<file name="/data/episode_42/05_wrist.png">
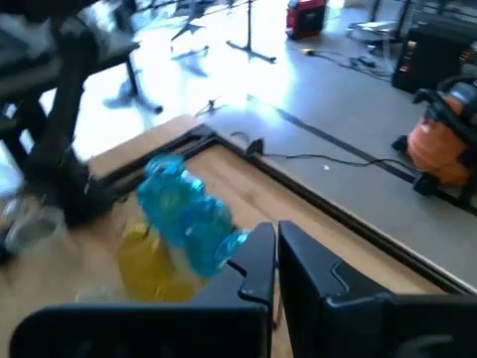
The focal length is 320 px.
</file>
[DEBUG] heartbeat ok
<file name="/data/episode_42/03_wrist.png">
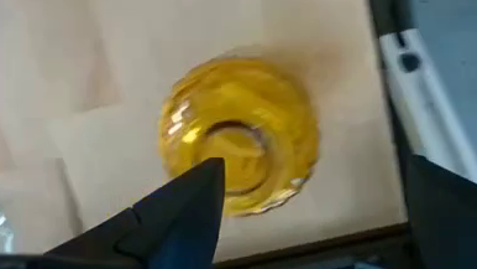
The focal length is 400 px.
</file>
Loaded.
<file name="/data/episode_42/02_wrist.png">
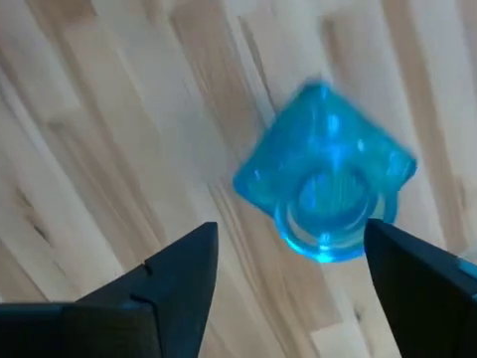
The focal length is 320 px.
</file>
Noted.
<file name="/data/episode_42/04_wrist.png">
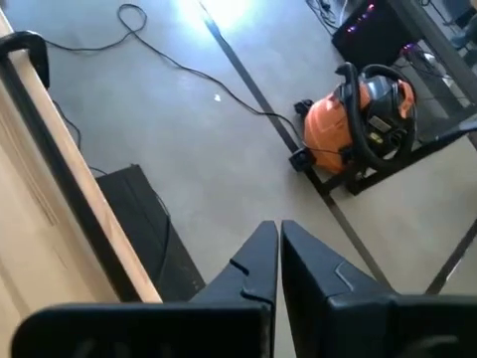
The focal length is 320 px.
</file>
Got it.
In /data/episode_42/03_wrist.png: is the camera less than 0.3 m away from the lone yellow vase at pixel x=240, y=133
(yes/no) yes
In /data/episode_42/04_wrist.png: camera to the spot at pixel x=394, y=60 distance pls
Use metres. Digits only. 2.385
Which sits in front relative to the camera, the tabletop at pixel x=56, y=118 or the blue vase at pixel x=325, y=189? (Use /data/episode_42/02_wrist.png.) blue vase
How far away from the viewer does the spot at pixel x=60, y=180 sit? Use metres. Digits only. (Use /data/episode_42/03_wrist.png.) 0.242
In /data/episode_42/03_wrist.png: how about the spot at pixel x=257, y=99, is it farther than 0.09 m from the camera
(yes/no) yes
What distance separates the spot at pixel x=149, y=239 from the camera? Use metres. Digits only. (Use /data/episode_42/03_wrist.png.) 0.064
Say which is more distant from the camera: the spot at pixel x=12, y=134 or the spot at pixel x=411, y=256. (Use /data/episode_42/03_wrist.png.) spot at pixel x=12, y=134
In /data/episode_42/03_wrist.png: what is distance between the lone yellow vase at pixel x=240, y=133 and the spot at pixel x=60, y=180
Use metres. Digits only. 0.150
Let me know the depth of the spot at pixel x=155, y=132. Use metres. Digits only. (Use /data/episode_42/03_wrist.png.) 0.228
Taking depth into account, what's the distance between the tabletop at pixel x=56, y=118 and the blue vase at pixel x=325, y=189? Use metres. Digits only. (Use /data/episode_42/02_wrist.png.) 0.220
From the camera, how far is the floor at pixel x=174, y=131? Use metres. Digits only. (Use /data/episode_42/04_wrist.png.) 1.589
